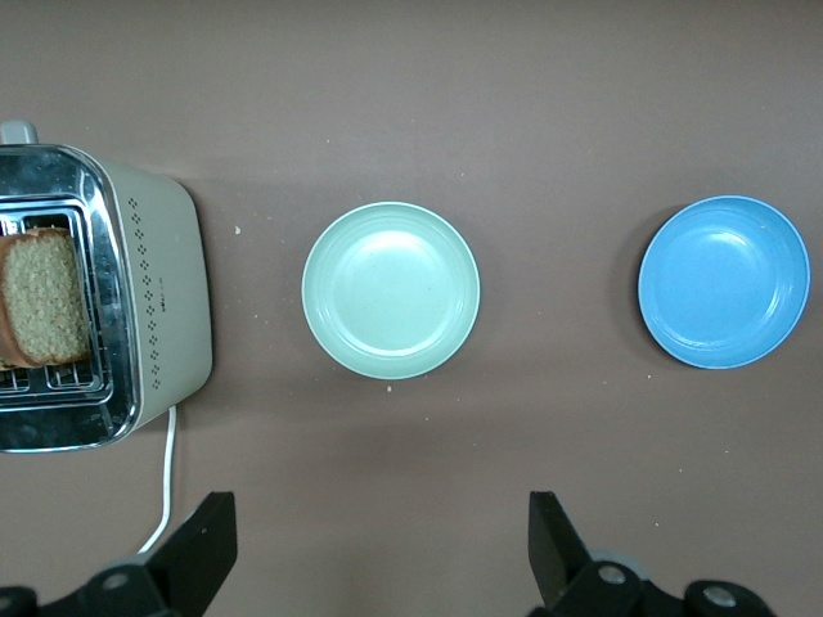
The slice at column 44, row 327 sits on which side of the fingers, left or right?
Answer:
left
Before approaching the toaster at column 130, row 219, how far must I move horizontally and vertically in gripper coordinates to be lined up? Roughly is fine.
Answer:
left by 23 cm, up by 12 cm
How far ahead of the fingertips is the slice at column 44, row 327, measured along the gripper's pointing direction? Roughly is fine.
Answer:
22 cm
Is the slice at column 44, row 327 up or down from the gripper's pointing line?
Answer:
up
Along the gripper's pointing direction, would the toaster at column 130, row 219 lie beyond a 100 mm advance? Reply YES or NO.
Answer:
YES
